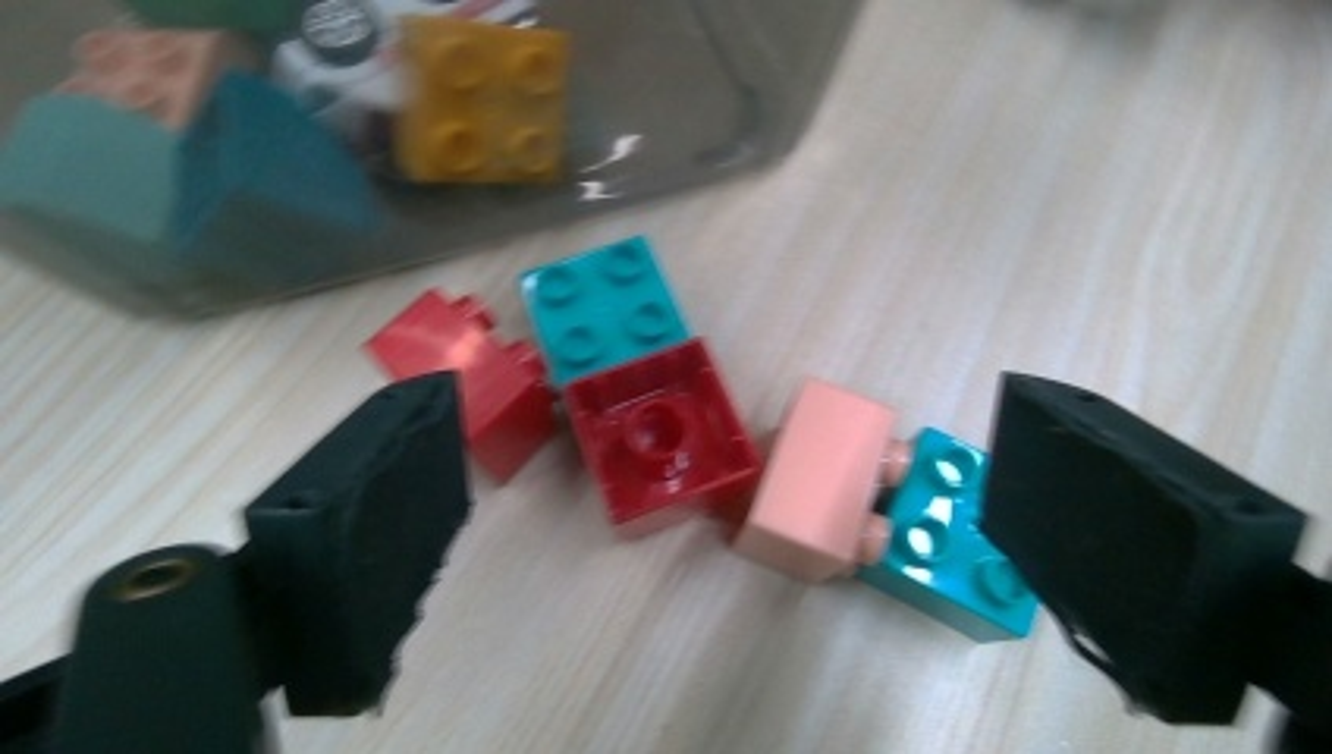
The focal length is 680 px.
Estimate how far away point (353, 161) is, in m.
0.147
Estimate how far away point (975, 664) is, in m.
0.142
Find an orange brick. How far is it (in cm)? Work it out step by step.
Pixel: (488, 70)
Edge pixels: (408, 97), (565, 105)
Apparent size = √((565 - 408)² + (105 - 97)²) = 157 px
Actual size ≈ 3.2 cm
Depth = focal length · actual size / apparent size = 680 · 3.2 / 157 = 13.9 cm
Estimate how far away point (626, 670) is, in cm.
14.1
